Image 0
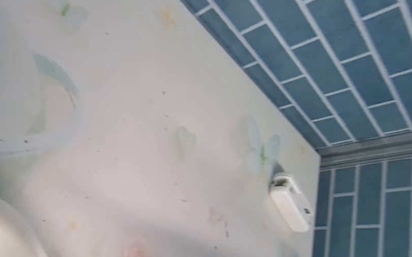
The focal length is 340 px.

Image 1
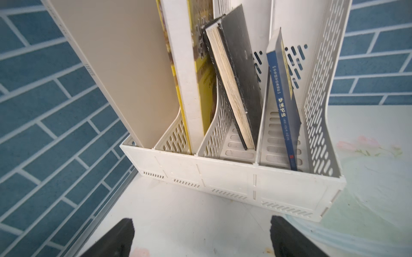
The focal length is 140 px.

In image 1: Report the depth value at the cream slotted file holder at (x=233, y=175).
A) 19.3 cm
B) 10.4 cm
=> A
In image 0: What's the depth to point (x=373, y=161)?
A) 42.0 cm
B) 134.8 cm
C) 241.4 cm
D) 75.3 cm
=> D
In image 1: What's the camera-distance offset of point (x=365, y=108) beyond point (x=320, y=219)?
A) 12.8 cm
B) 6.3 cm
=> A
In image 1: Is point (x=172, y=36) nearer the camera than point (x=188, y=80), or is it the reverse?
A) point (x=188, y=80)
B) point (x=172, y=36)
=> B
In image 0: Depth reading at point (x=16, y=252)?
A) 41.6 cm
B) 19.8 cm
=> B
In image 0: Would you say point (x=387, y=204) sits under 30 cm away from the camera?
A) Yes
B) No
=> B
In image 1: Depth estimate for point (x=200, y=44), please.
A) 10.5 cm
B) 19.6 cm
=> B
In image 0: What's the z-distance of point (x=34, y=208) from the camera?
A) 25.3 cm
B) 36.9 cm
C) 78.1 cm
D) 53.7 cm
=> A
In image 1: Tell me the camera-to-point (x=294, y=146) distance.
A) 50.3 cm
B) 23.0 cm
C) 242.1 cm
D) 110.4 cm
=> B
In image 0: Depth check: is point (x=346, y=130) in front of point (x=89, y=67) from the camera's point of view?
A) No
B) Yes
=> A
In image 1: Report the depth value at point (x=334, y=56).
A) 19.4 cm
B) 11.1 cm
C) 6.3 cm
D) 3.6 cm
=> A
